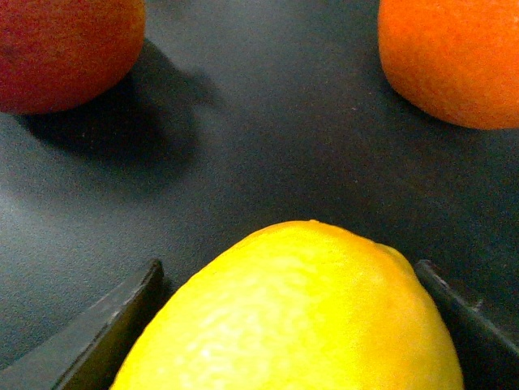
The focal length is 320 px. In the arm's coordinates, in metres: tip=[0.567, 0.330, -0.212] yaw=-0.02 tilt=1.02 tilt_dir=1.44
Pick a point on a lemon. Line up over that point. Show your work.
Lemon: pixel (300, 342)
Going straight down, the gripper lands at: (285, 271)
Offset right in the picture ≈ -0.008 m, ignoring height (the point only appears right of the landing spot because of the viewpoint)
Offset up in the picture ≈ -0.023 m
Picture right, in the arm's axes = (cos(yaw), sin(yaw)) = (cos(-0.02), sin(-0.02)) = (1.000, -0.020)
Picture up, in the arm's axes = (-sin(yaw), cos(yaw)) = (0.020, 1.000)
Move = offset right × picture right + offset up × picture up = -0.008 × (1.000, -0.020) + (-0.023) × (0.020, 1.000) = (-0.008, -0.023) m
New position = tip + move = (0.567, 0.330) + (-0.008, -0.023) = (0.559, 0.307) m
Length of the move = √((-0.008)² + (-0.023)²) = 0.024 m
Lined up before the move (within 0.02 m)? 0.024 ≥ 0.02, so no
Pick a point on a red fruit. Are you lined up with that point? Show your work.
Red fruit: pixel (66, 49)
Going straight down, the gripper lands at: (285, 271)
Offset right in the picture ≈ -0.067 m
Offset up in the picture ≈ 0.047 m
Picture right, in the arm's axes = (cos(yaw), sin(yaw)) = (cos(-0.02), sin(-0.02)) = (1.000, -0.020)
Picture up, in the arm's axes = (-sin(yaw), cos(yaw)) = (0.020, 1.000)
Move = offset right × picture right + offset up × picture up = -0.067 × (1.000, -0.020) + 0.047 × (0.020, 1.000) = (-0.066, 0.048) m
New position = tip + move = (0.567, 0.330) + (-0.066, 0.048) = (0.501, 0.378) m
Length of the move = √((-0.066)² + 0.048²) = 0.082 m
Lined up (within 0.02 m)? 0.082 ≥ 0.02, so no
